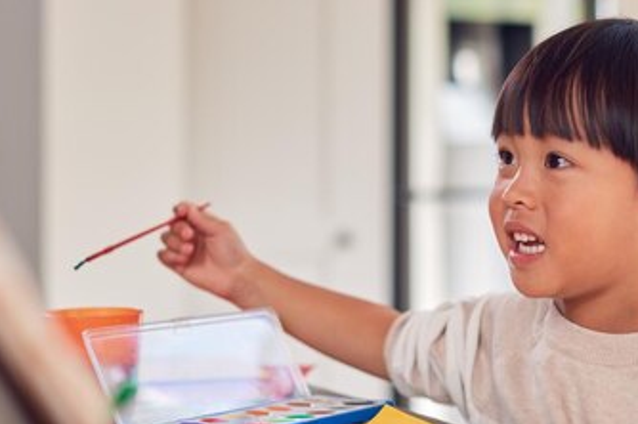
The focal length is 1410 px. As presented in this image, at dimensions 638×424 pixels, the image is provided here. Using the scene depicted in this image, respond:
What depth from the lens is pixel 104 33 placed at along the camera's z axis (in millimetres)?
3077

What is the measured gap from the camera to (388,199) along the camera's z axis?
358 cm

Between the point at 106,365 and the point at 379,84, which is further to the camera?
the point at 379,84

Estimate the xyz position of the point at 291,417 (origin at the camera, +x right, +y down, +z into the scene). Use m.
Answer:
(-0.02, 0.16, 1.11)

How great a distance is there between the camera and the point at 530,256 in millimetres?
1418

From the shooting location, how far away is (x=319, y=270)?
347 cm

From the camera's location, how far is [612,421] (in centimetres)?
125

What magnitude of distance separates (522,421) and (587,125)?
0.30 metres

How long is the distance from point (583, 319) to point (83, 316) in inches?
20.3

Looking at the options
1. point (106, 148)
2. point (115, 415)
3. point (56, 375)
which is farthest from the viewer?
point (106, 148)

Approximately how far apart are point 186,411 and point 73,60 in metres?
1.98

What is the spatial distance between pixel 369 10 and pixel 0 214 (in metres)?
1.03

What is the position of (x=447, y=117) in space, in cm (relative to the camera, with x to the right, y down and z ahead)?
(33, -24, 365)

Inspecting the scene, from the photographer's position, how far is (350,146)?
11.6 ft

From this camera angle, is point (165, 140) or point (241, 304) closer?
point (241, 304)

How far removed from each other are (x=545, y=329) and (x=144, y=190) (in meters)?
1.86

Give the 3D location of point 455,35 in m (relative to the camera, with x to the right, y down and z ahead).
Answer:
(0.35, -0.46, 3.65)

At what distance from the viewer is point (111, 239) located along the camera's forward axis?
3.11 m

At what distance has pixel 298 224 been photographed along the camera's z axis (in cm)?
347

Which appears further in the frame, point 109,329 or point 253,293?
point 253,293

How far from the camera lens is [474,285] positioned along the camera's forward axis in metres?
3.69

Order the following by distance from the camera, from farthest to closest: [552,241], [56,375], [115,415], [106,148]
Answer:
[106,148] > [552,241] > [115,415] > [56,375]

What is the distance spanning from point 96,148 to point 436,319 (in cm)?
174
